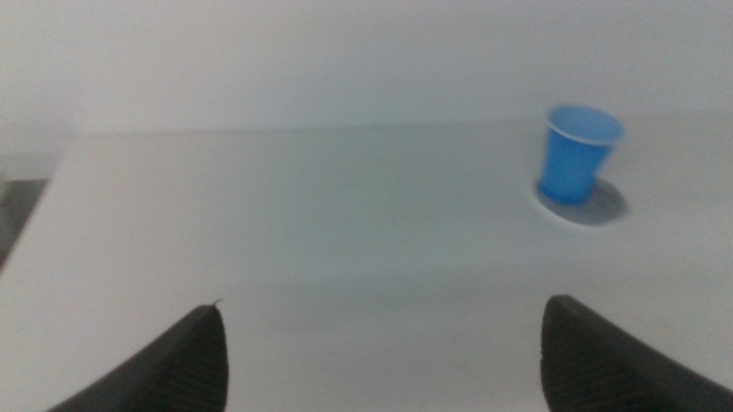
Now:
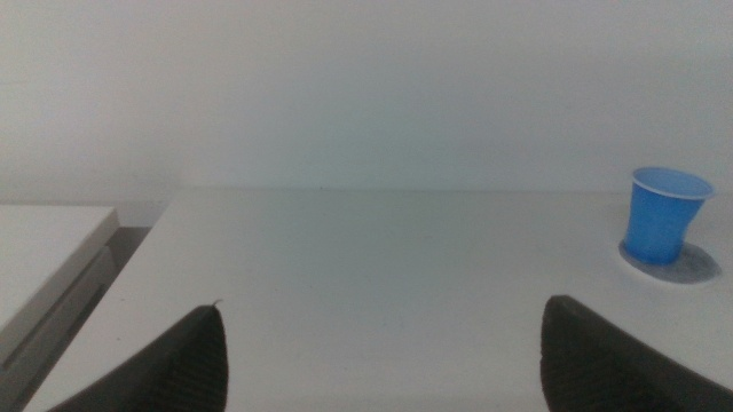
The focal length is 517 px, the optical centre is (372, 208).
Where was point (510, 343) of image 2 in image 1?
[428, 304]
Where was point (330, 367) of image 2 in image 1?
[247, 348]
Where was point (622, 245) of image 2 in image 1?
[537, 186]
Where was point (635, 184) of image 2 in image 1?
[551, 130]
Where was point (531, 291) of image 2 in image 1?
[450, 243]
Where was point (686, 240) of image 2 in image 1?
[597, 176]
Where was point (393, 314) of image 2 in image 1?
[312, 280]
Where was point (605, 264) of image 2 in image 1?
[521, 208]
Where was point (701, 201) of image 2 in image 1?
[613, 146]
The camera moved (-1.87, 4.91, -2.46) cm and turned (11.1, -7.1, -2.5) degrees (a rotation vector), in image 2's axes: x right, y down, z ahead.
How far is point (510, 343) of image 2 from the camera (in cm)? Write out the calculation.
Same point in image 1: (428, 304)
Lens distortion: small
Corrected for the turn = (428, 304) rotated by (-11.1, 7.1, 2.5) degrees = (493, 420)
Disparity in y = 420 - 343 = 77 px
Pixels from centre = 420 - 208 = 212 px
Depth = (focal length · move down - pixels from centre · move ahead) / disparity = (517 · 4.91 - 212 · (-2.46)) / 77 = (2538.47 - (-521.52)) / 77 = 3059.99 / 77 = 39.7 cm
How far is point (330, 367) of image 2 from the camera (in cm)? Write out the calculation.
Same point in image 1: (247, 348)
Lens distortion: small
Corrected for the turn = (247, 348) rotated by (-11.1, 7.1, 2.5) degrees = (298, 453)
Disparity in y = 453 - 367 = 86 px
Pixels from centre = 453 - 208 = 245 px
Depth = (focal length · move down - pixels from centre · move ahead) / disparity = (517 · 4.91 - 245 · (-2.46)) / 86 = (2538.47 - (-602.7)) / 86 = 3141.17 / 86 = 36.5 cm
